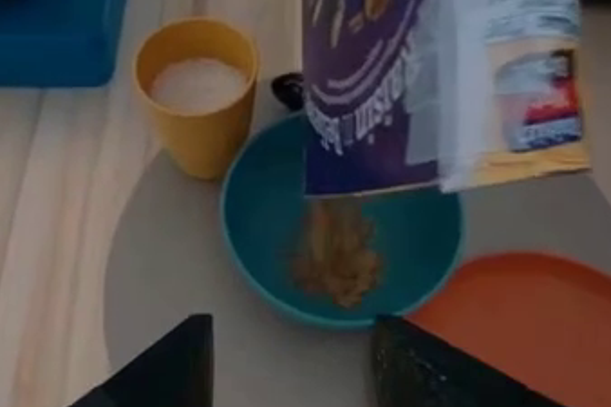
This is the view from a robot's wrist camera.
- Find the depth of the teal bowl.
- 391 millimetres
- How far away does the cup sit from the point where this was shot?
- 378 millimetres
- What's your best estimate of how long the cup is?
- 108 millimetres
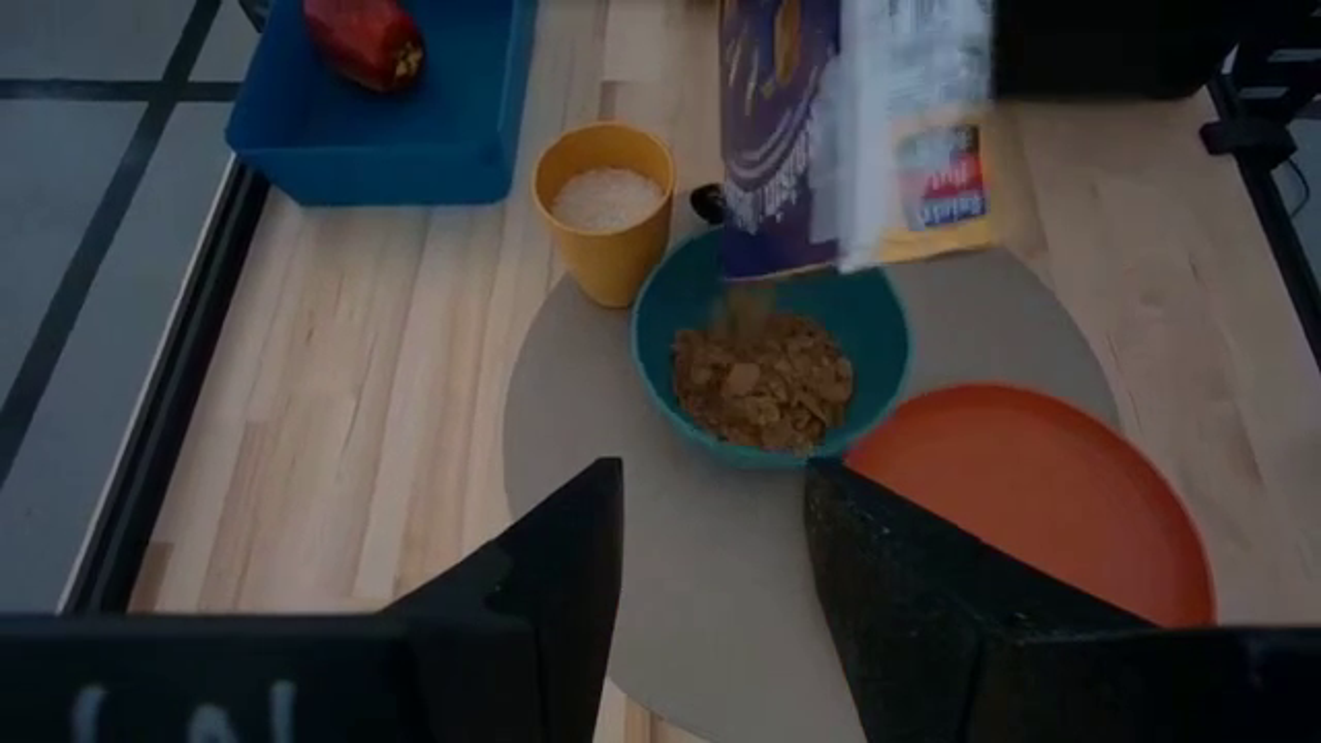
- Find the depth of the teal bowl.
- 394 millimetres
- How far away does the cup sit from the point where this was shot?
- 380 millimetres
